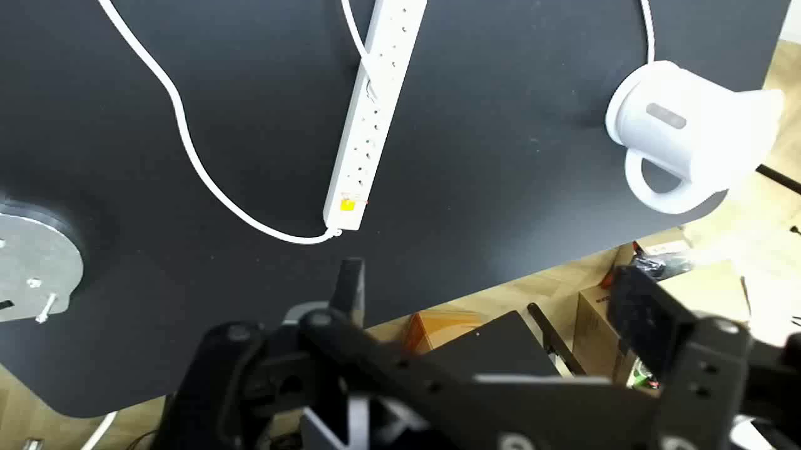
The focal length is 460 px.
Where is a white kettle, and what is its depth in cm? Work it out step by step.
Pixel: (681, 131)
Edge pixels: (648, 207), (711, 82)
Apparent size = √((711 − 648)² + (207 − 82)²) = 140 px
Real size ≈ 21.8 cm
Distance = focal length × real size / apparent size = 460 × 21.8 / 140 = 71.6 cm
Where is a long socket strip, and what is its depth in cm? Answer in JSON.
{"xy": [363, 147], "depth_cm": 62.3}
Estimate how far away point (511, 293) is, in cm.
206.1
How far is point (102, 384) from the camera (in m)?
0.76
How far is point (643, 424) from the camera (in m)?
0.08
